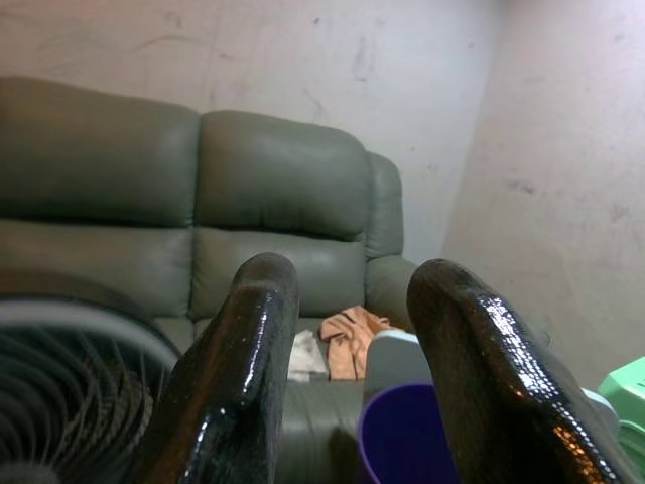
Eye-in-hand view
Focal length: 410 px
the surface at (x=106, y=394) z-depth: 30.2 cm.
the surface at (x=605, y=172) depth from viewpoint: 113.9 cm.
viewer distance to the surface at (x=62, y=343): 27.4 cm.
3D dist the surface at (x=106, y=394) to the surface at (x=62, y=343): 5.6 cm.
nearer of the surface at (x=619, y=370) and the surface at (x=206, y=342): The surface at (x=206, y=342).
the surface at (x=605, y=172) to the surface at (x=619, y=370) dist: 59.5 cm.
the surface at (x=20, y=403) minus the surface at (x=509, y=346) depth: 21.1 cm.
